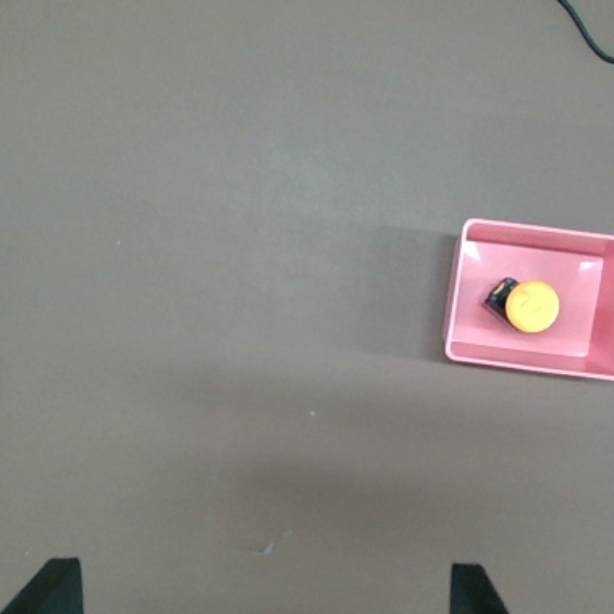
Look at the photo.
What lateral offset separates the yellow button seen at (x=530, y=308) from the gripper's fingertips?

17.6 cm right

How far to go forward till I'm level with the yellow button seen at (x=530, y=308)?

31.1 cm

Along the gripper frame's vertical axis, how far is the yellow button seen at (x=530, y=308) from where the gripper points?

5.6 cm up

